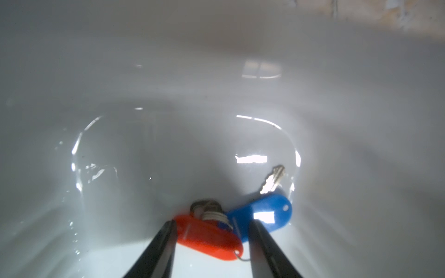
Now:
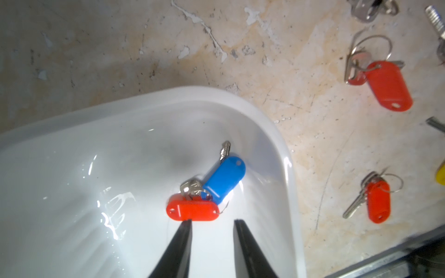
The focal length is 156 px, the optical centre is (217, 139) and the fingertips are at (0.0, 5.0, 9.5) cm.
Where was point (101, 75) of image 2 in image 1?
out of view
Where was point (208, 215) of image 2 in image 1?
[222, 251]
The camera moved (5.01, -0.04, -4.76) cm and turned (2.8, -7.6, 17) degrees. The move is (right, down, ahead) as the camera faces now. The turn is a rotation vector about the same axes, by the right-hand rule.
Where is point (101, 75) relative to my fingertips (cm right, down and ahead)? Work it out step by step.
Match in image 1: out of view, so can't triangulate
Depth ≈ 12.2 cm
Right of the camera ≈ -9.1 cm
Down from the camera ≈ -4.7 cm
Offset = (right, down, depth) − fingertips = (-9.1, -4.7, 12.2) − (0.0, 5.0, 9.5) = (-9.1, -9.7, 2.7) cm
Would the fingertips close on that exact spot? no
